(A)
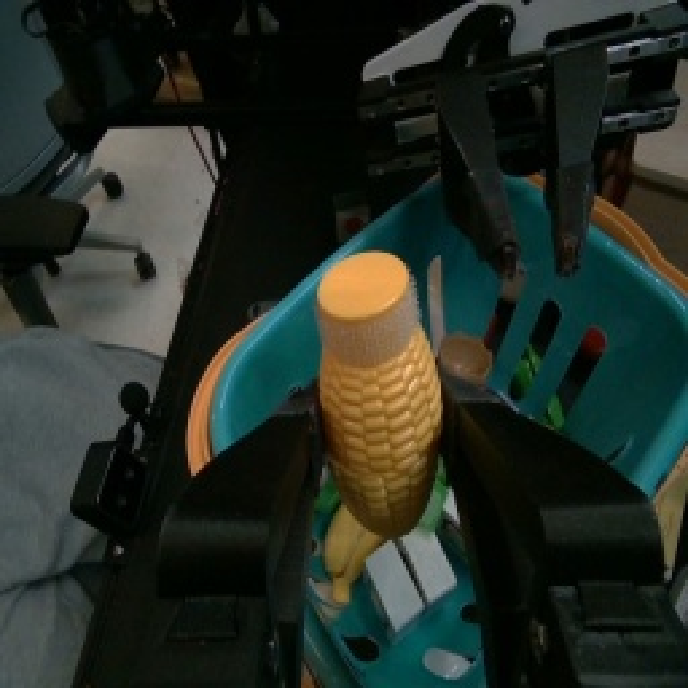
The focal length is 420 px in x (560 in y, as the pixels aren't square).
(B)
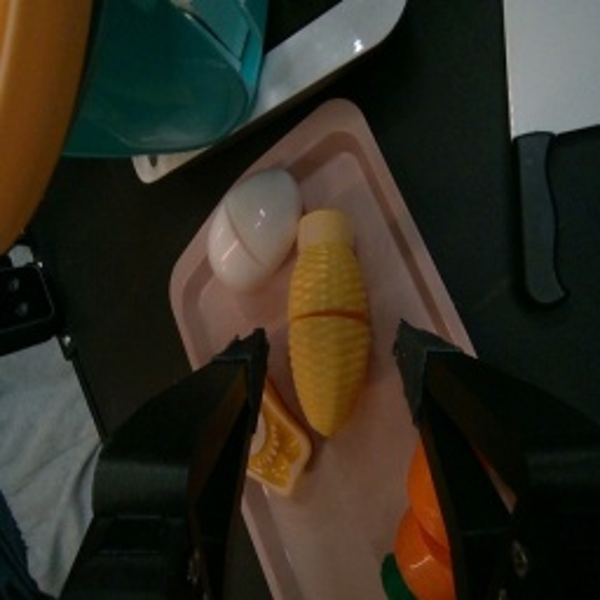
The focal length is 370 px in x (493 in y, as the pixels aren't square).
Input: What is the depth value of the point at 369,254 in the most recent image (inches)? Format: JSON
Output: {"value_in": 7.0}
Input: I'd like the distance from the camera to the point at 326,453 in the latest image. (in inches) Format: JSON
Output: {"value_in": 7.5}
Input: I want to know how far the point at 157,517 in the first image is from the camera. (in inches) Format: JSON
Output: {"value_in": 13.5}
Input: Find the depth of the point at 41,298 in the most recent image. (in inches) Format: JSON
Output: {"value_in": 11.2}
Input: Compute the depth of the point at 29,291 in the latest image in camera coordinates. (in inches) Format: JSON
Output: {"value_in": 11.1}
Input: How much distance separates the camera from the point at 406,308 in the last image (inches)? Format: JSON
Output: {"value_in": 6.7}
